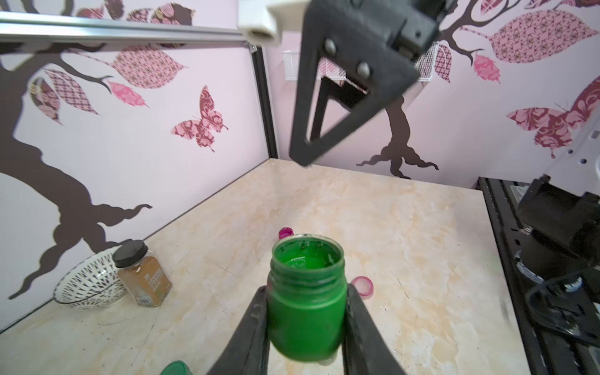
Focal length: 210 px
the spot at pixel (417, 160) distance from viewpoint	67 cm
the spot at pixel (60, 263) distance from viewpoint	43 cm
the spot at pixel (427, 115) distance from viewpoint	61 cm
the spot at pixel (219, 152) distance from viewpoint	72 cm
